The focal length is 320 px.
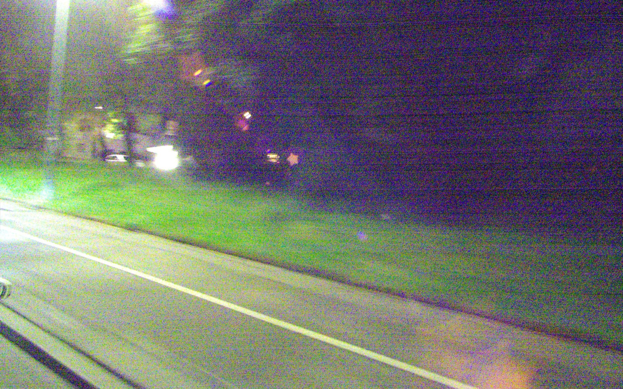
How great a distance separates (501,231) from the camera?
6.90 m

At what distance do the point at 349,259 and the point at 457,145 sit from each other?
4998 millimetres

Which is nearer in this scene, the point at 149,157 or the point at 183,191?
the point at 183,191

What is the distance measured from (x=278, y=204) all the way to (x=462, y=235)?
4.30m

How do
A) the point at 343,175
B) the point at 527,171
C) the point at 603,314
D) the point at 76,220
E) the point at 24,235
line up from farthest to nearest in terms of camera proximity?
the point at 527,171
the point at 343,175
the point at 76,220
the point at 24,235
the point at 603,314

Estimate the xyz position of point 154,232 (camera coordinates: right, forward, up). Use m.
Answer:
(-3.50, 7.07, -0.63)

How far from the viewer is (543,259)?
5.27m

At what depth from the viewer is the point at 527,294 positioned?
4.43m

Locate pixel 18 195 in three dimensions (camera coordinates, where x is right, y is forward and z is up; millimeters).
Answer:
(-9730, 10588, 250)

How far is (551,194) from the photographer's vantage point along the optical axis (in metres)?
14.8

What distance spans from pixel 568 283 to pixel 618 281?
765 millimetres

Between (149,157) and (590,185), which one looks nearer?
(590,185)

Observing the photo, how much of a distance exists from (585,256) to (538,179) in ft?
28.8

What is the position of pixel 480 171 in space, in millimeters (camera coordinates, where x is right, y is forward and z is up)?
(7744, 14836, 1411)

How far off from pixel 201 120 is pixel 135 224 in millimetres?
7520

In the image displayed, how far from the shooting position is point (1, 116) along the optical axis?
29700 millimetres

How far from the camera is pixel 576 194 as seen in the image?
13.1 metres

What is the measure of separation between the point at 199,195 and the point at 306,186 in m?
4.43

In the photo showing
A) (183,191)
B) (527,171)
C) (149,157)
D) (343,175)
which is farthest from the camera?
(149,157)

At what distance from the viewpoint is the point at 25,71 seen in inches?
583

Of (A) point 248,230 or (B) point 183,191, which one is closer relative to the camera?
(A) point 248,230

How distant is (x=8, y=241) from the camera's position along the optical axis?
18.7 feet

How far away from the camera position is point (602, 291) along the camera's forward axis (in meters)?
4.41
